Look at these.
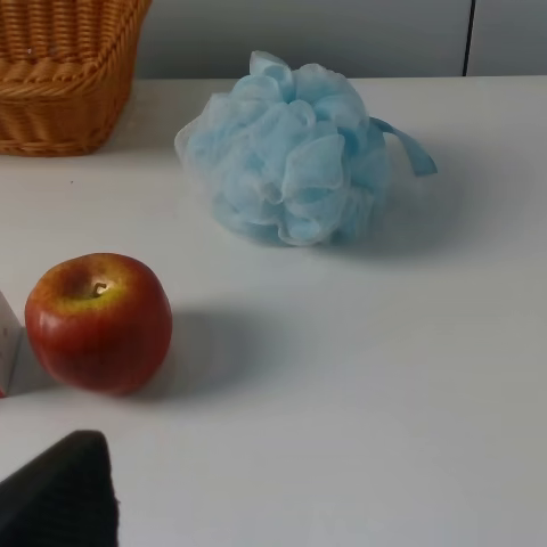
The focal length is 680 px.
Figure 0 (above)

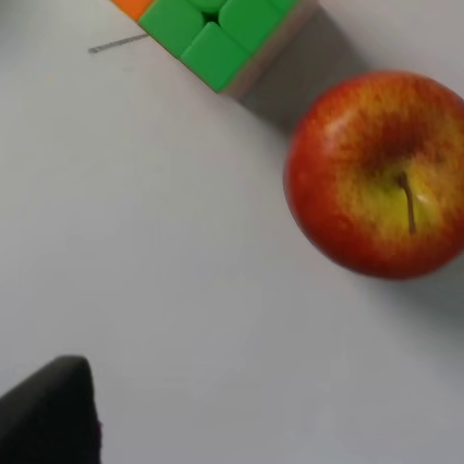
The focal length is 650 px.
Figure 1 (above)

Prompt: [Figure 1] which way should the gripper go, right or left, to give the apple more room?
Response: Left

